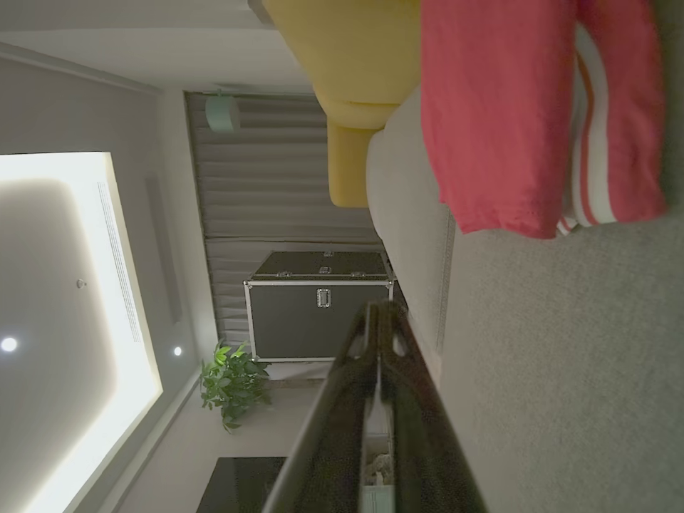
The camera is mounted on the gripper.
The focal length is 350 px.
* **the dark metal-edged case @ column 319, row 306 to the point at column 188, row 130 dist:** 2.15 m
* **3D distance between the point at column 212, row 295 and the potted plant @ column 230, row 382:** 1.11 m
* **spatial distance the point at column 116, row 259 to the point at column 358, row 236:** 2.17 m
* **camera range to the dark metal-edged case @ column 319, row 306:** 2.81 m
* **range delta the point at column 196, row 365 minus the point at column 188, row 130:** 0.68 m
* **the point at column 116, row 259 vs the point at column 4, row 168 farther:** the point at column 116, row 259
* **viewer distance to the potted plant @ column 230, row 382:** 3.34 m
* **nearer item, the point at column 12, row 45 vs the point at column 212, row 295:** the point at column 12, row 45
